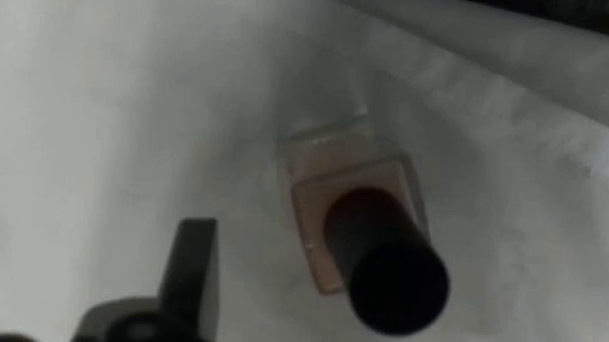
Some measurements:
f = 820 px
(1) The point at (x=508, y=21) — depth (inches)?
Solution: I'd estimate 8.3 inches.
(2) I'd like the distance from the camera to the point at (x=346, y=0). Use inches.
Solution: 8.0 inches from the camera.
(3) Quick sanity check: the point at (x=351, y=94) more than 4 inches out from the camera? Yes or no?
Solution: yes
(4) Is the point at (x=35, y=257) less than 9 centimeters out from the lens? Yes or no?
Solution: no
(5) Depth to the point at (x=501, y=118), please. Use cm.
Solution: The point at (x=501, y=118) sits about 21.2 centimeters away.
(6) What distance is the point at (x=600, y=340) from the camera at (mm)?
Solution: 231 millimeters, roughly.
